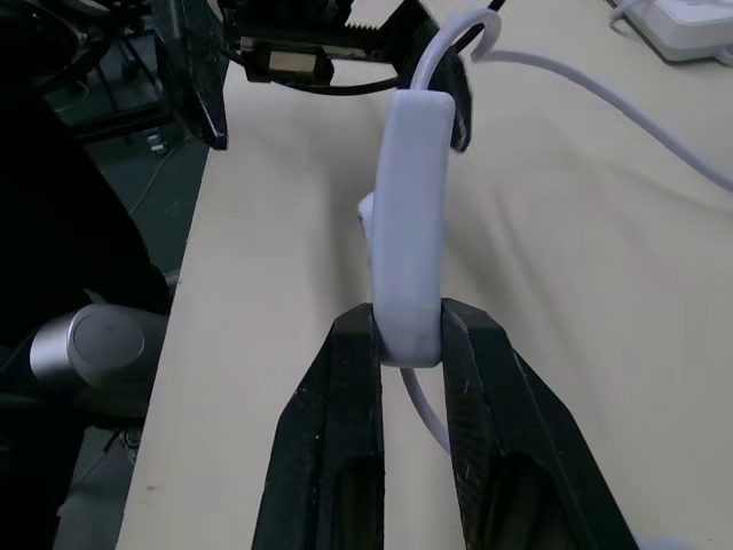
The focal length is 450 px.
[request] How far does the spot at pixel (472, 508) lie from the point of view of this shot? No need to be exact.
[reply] 7 centimeters
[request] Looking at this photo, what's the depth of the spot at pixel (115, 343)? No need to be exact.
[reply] 37 centimeters
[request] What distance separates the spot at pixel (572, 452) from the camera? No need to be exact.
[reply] 6 centimeters
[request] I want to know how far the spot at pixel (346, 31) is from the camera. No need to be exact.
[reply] 19 centimeters
